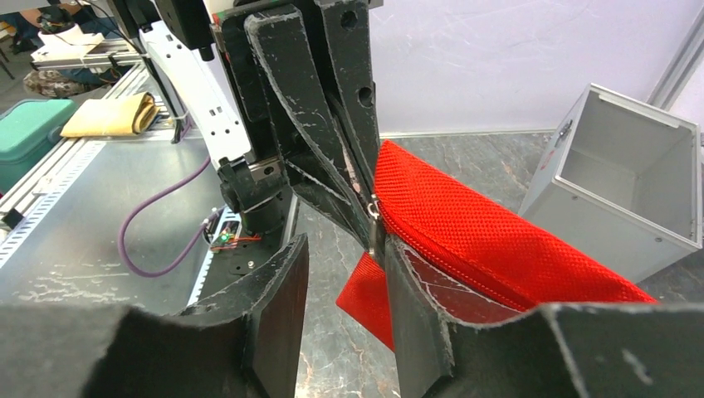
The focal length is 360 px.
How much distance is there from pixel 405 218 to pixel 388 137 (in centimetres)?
61.8

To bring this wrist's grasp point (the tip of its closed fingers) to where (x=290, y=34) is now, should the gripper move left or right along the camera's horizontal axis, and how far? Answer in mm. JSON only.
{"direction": "left", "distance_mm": 22}

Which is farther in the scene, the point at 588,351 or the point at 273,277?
the point at 273,277

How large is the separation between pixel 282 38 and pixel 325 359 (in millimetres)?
393

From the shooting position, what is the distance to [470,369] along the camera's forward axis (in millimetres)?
52

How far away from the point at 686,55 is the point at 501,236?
0.821 meters

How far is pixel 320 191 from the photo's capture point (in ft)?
0.638

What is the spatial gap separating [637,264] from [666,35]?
494 mm

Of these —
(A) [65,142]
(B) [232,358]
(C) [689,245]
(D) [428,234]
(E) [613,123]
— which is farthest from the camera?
(A) [65,142]

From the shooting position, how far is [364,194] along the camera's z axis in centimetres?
16.3

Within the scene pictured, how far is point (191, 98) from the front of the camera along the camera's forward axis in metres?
0.452

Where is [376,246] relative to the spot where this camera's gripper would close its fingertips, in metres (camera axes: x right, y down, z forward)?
(0.014, 0.005, 0.019)

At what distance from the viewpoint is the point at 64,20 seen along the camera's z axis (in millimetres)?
1103

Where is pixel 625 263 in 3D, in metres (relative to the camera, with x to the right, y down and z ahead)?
(0.336, 0.077, 0.434)

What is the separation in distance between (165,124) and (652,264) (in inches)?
36.08

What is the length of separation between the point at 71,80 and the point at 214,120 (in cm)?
113.0

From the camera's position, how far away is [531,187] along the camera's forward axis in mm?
529

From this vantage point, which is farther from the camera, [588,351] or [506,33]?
[506,33]

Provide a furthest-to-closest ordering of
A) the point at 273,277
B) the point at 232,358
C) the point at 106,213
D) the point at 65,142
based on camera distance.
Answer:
the point at 65,142
the point at 106,213
the point at 273,277
the point at 232,358

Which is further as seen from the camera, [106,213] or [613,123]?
[106,213]

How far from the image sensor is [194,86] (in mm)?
454

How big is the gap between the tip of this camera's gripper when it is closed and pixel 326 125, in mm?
51

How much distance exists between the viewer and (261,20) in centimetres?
13.5

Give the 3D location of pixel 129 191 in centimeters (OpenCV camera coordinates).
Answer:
(-42.2, -1.7, 68.0)

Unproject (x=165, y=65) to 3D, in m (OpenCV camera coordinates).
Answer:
(-0.232, -0.169, 0.448)

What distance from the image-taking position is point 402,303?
99 millimetres

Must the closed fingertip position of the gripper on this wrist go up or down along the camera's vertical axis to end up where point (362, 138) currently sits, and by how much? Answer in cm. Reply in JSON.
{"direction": "up", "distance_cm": 4.5}
